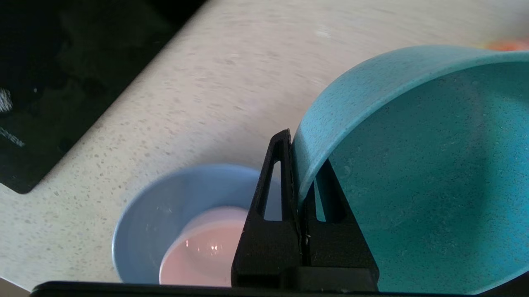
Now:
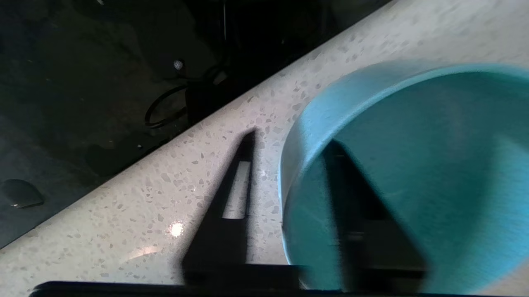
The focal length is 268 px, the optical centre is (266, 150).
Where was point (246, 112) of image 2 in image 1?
[210, 12]
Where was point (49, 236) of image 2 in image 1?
[104, 123]
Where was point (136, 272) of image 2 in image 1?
[162, 147]
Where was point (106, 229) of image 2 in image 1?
[138, 111]
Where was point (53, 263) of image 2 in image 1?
[108, 146]
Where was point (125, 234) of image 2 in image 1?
[151, 115]
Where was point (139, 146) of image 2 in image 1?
[151, 44]
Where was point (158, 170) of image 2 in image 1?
[165, 61]
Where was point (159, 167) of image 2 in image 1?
[165, 59]
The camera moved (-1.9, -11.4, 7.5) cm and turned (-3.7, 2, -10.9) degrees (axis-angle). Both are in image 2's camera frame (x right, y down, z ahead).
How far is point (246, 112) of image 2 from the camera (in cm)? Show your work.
In image 1: (210, 12)
Lens distortion: small
Without the rotation = (210, 12) rotated by (3.7, -2, 10.9) degrees = (228, -21)
Parallax in y = -21 - 112 = -133 px
Pixels from centre = -21 - 150 = -171 px
Depth = (focal length * move down - pixels from centre * move ahead) / parallax = (268 * (-11.4) - (-171) * 7.5) / (-133) = (-3055.2 - (-1282.5)) / (-133) = -1772.7 / (-133) = 13.3 cm
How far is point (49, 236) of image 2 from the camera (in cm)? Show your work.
In image 1: (104, 123)
Lens distortion: small
Without the rotation = (104, 123) rotated by (3.7, -2, 10.9) degrees = (99, 72)
Parallax in y = 72 - 236 = -164 px
Pixels from centre = 72 - 150 = -78 px
Depth = (focal length * move down - pixels from centre * move ahead) / parallax = (268 * (-11.4) - (-78) * 7.5) / (-164) = (-3055.2 - (-585)) / (-164) = -2470.2 / (-164) = 15.1 cm
